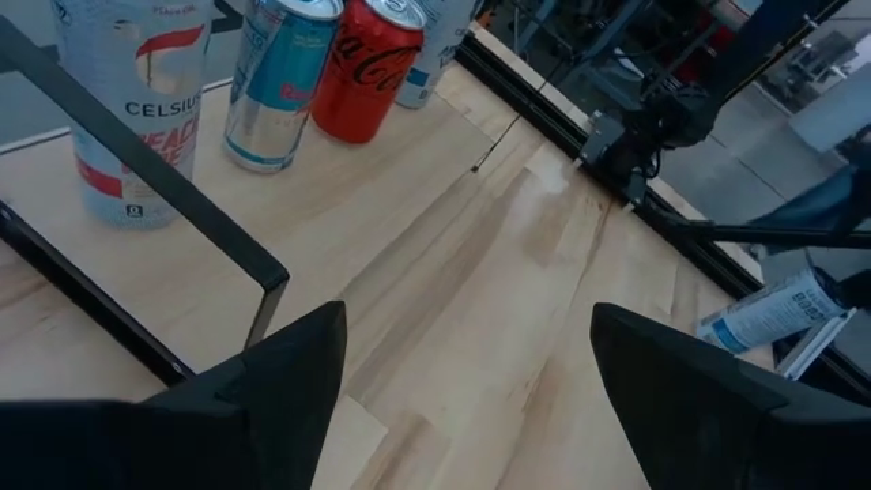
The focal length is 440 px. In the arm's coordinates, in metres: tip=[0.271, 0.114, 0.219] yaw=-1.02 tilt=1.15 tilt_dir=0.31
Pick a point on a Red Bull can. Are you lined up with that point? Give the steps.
Red Bull can: pixel (289, 27)
Spot straight below the gripper: below the image
Gap right in the image ~ -0.082 m
Gap up in the image ~ 0.199 m
Image right, in the arm's axes = (cos(yaw), sin(yaw)) = (cos(-1.02), sin(-1.02)) = (0.523, -0.852)
Image up, in the arm's axes = (-sin(yaw), cos(yaw)) = (0.852, 0.523)
Move = gap right * image right + gap up * image up = -0.082 * (0.523, -0.852) + 0.199 * (0.852, 0.523) = (0.127, 0.174) m
New position = tip + move = (0.271, 0.114) + (0.127, 0.174) = (0.398, 0.288) m
Length of the move = sqrt(0.127**2 + 0.174**2) = 0.215 m
Lined up (within 0.02 m)? 0.215 >= 0.02, so no
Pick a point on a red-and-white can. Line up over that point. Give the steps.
Red-and-white can: pixel (131, 41)
Spot straight below the gripper: below the image
Gap right in the image ~ -0.127 m
Gap up in the image ~ 0.118 m
Image right, in the arm's axes = (cos(yaw), sin(yaw)) = (cos(-1.02), sin(-1.02)) = (0.523, -0.852)
Image up, in the arm's axes = (-sin(yaw), cos(yaw)) = (0.852, 0.523)
Move = gap right * image right + gap up * image up = -0.127 * (0.523, -0.852) + 0.118 * (0.852, 0.523) = (0.034, 0.170) m
New position = tip + move = (0.271, 0.114) + (0.034, 0.170) = (0.305, 0.284) m
Length of the move = sqrt(0.034**2 + 0.170**2) = 0.173 m
Lined up before moving (within 0.02 m)? 0.173 >= 0.02, so no
